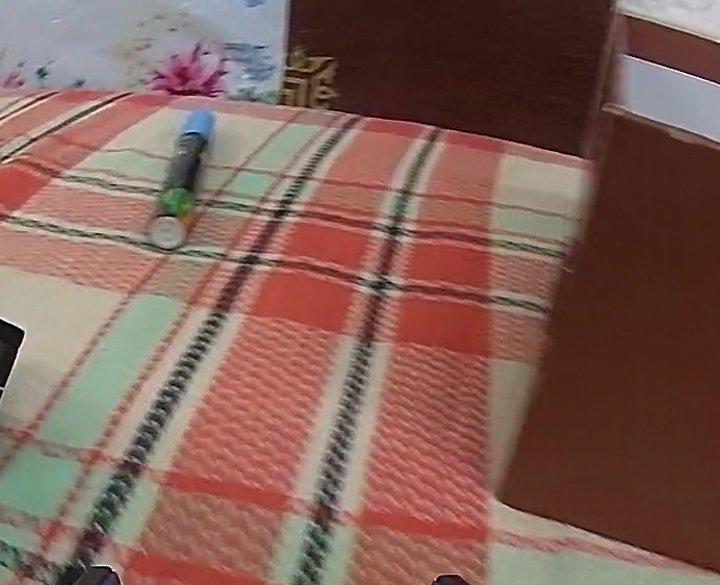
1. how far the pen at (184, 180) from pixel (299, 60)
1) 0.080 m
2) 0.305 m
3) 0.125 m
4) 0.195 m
4) 0.195 m
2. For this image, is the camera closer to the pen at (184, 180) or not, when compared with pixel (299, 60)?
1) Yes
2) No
1) Yes
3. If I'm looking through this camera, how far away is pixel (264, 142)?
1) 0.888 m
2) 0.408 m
2) 0.408 m
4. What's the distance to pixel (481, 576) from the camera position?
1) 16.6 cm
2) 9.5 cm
1) 16.6 cm
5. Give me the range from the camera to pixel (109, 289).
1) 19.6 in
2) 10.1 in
2) 10.1 in
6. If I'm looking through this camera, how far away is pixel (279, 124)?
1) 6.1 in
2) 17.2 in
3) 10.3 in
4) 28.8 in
2) 17.2 in
